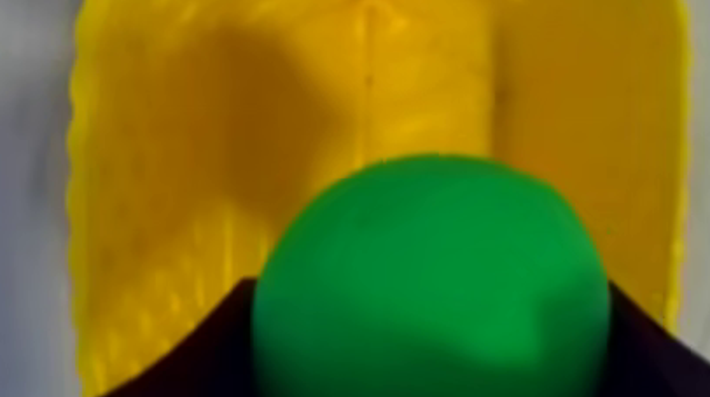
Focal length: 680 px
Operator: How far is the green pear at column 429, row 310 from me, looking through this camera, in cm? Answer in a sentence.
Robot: The estimated depth of the green pear at column 429, row 310 from the camera is 10.6 cm.
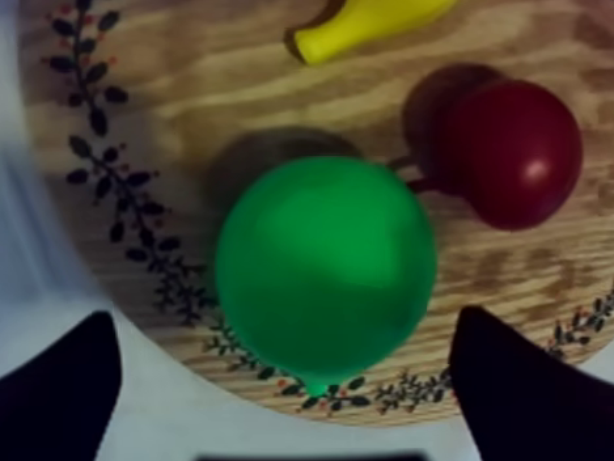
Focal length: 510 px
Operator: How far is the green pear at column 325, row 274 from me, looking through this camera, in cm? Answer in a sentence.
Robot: The estimated depth of the green pear at column 325, row 274 from the camera is 14.2 cm.
